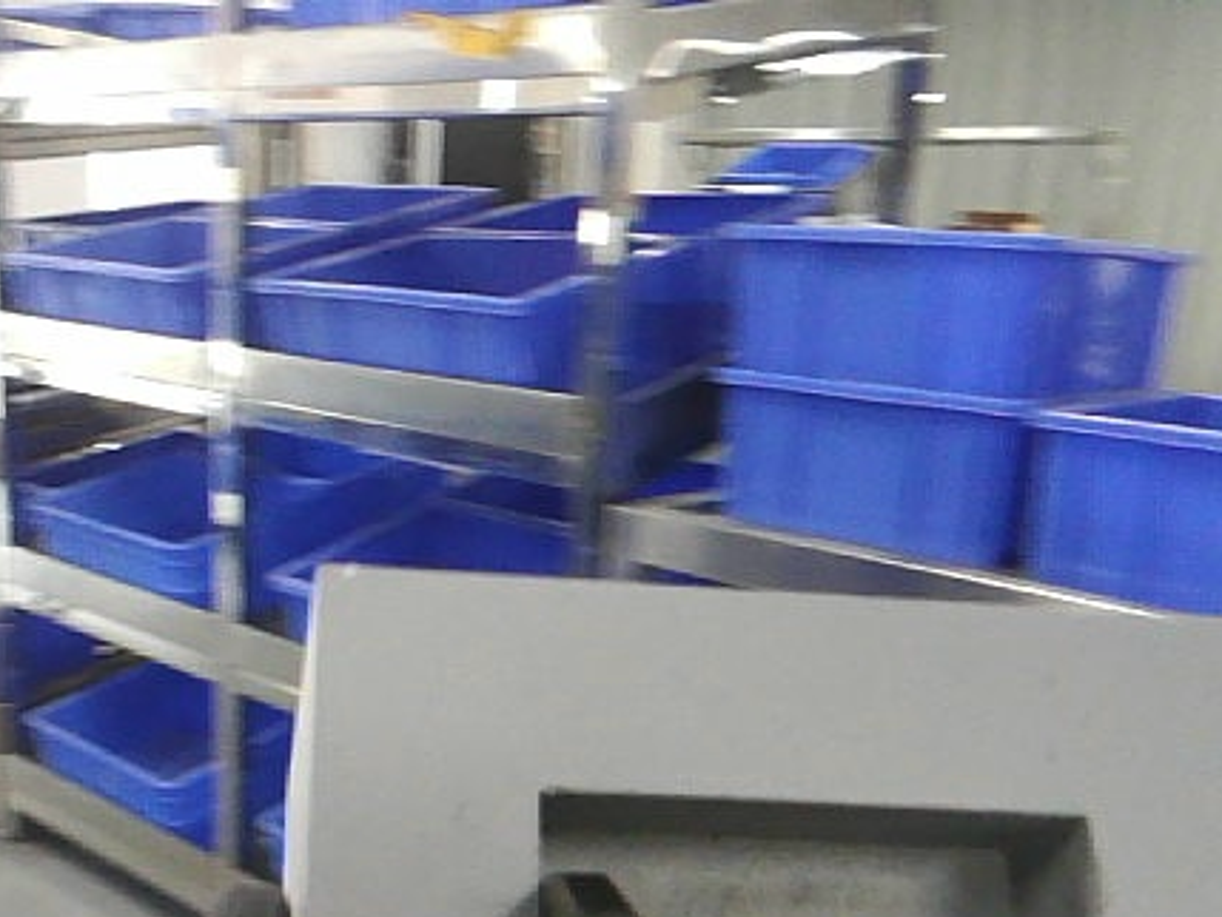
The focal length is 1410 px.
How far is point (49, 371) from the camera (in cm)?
236.3
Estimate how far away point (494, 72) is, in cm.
160.7
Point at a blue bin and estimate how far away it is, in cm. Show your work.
Position in the image: (907, 471)
Edges: (729, 451), (1020, 487)
Apparent size = sqrt((1020 - 729)**2 + (487 - 451)**2) = 293 px
Physical size ~ 32.2 cm
Distance from the camera = focal length * physical size / apparent size = 1410 * 32.2 / 293 = 155.0 cm
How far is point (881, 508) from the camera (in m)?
1.489
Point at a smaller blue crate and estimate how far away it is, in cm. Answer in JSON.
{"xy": [135, 739], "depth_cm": 263.3}
